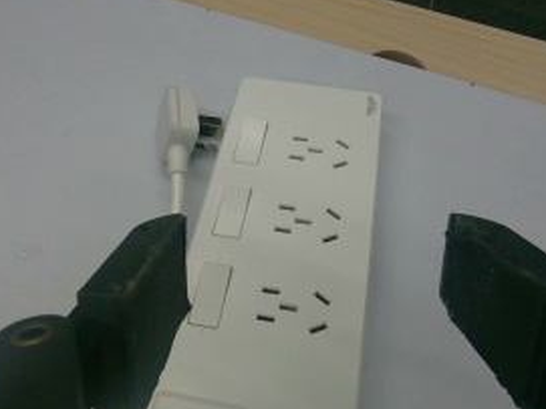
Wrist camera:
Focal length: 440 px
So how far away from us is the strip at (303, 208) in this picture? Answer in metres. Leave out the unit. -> 0.219
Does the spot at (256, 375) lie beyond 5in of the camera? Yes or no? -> yes
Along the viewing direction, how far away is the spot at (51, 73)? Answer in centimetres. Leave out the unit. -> 30.7
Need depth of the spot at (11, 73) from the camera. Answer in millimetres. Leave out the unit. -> 307
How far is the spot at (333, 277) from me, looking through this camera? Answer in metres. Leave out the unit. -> 0.201
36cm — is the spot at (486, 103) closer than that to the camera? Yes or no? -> yes
